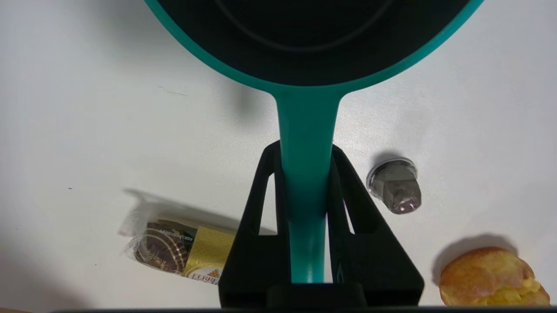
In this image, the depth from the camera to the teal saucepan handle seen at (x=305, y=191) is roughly 11 centimetres.
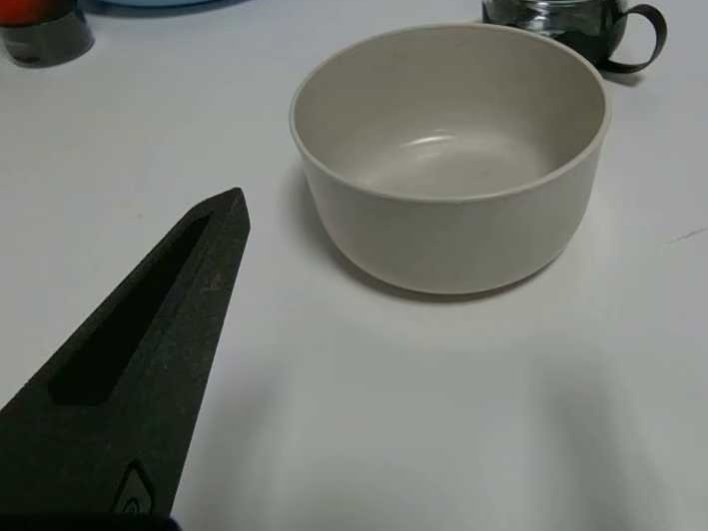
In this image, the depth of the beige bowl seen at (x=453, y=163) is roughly 28 centimetres.
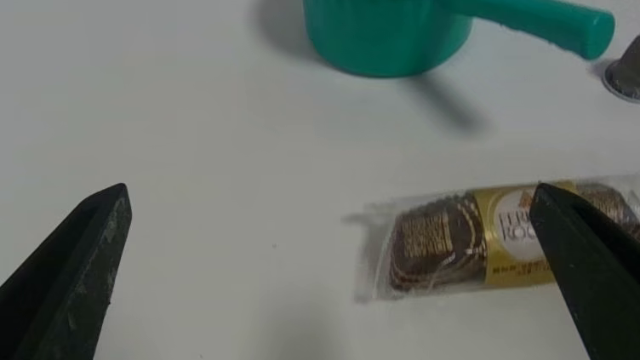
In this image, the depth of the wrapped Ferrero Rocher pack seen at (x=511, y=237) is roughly 23 centimetres.
